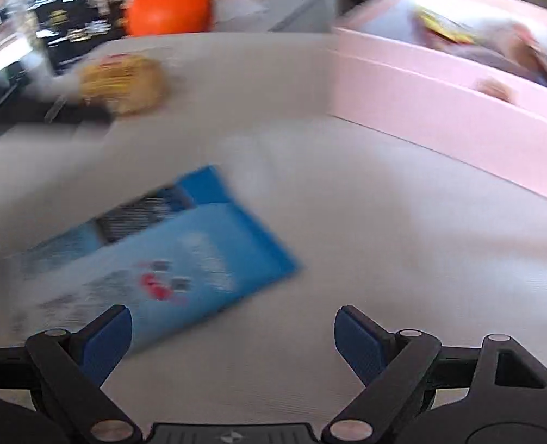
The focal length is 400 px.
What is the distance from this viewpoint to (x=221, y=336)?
17.3 cm

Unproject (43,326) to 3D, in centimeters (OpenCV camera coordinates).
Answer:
(-11.5, 5.4, 17.6)

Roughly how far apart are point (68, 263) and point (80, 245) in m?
0.01

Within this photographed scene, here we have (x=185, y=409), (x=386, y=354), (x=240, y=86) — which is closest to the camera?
(x=386, y=354)

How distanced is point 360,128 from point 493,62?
0.12m

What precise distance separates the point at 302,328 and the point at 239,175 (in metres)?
0.11

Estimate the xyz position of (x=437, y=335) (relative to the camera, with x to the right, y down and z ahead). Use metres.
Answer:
(0.074, 0.050, 0.165)

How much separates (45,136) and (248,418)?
0.926 ft

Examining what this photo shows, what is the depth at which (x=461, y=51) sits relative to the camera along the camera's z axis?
26.2cm

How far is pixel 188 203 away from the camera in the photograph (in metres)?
0.23

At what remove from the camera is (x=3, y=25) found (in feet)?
5.13

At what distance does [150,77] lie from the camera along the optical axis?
297 mm

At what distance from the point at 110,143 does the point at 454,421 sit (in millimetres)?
287

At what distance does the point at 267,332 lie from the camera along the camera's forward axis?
17.4cm

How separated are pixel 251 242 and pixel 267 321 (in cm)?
4.5

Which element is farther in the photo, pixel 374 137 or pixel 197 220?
pixel 374 137

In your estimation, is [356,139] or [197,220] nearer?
[197,220]

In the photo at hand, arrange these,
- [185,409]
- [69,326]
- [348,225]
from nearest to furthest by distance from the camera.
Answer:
[185,409] → [69,326] → [348,225]

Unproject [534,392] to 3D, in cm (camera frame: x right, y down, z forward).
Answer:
(5.1, 3.2, 6.1)

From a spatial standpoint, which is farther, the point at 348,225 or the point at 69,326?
the point at 348,225

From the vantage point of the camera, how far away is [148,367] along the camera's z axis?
16.3 cm

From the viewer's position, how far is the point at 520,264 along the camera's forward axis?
0.18 metres

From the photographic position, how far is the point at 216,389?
6.15 inches
